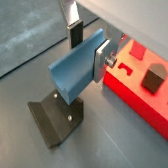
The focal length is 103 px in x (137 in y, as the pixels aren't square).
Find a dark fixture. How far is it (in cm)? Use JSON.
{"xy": [56, 119], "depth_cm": 29.0}
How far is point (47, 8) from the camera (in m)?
0.45
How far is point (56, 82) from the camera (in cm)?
12.5
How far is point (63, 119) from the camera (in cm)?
28.8
